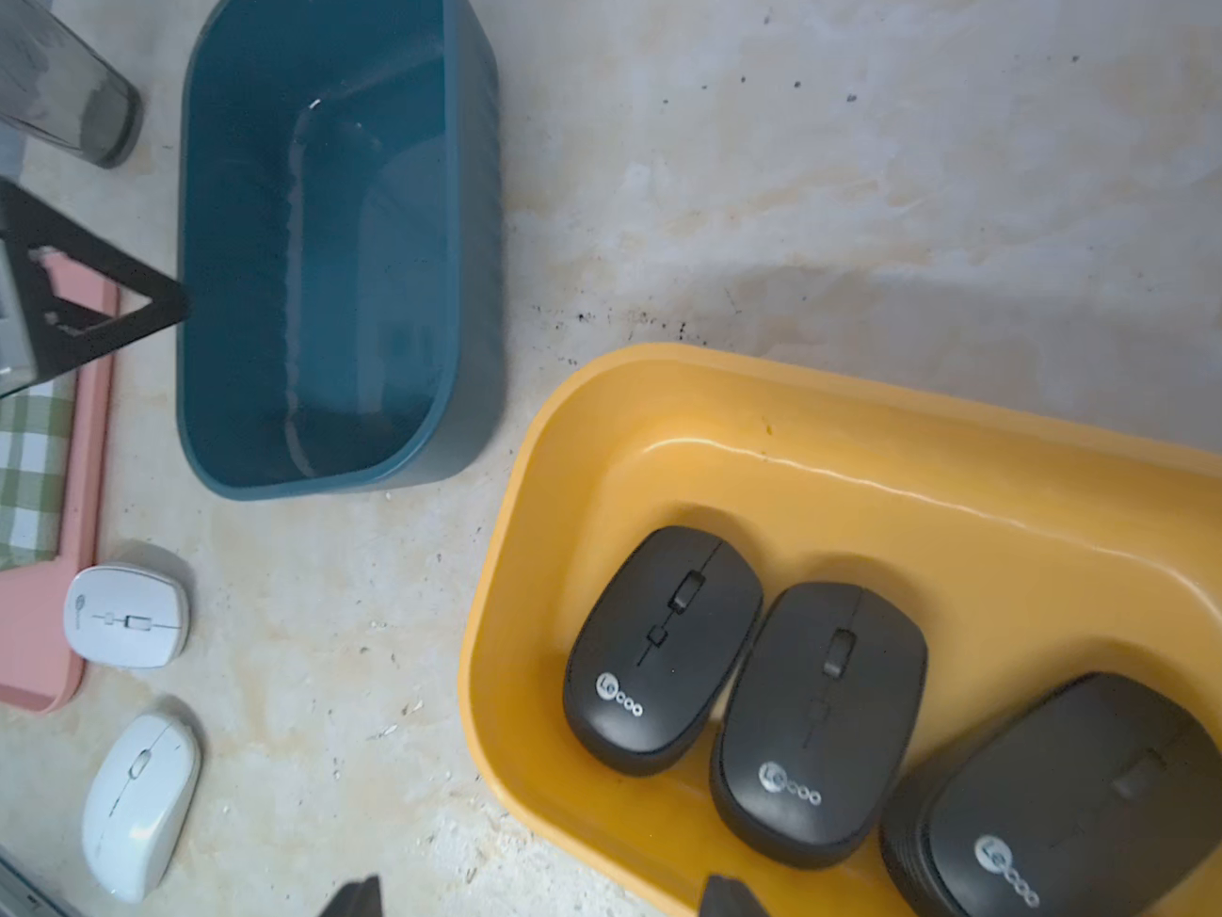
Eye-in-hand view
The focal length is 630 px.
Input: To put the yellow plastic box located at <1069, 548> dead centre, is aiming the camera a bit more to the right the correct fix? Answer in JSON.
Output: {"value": "yes"}
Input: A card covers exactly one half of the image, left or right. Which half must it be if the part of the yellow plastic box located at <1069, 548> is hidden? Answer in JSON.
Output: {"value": "right"}
